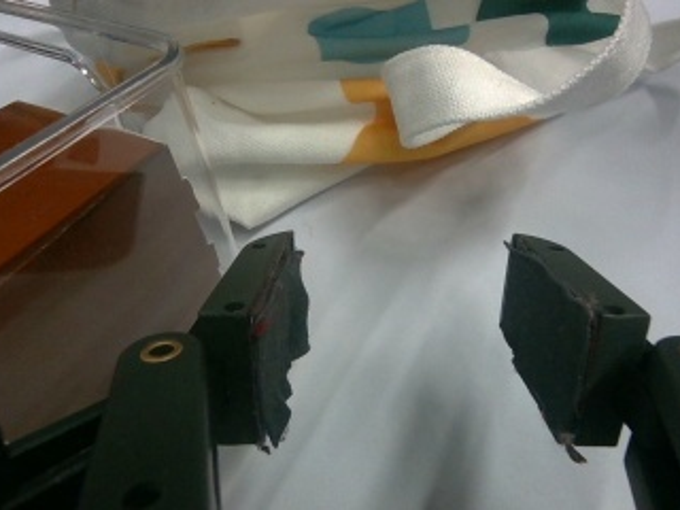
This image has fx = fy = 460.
1. What distance separates pixel x=515, y=217 from the camera? Tell me briefly.
Estimated at 16.5 cm.
2. Which is farther away in this picture, pixel x=568, y=462 or pixel x=630, y=188? Answer in a sentence.
Pixel x=630, y=188, it's more distant.
3. What's the camera's distance to pixel x=343, y=234? Answer in a sentence.
Pixel x=343, y=234 sits about 16.4 cm away.
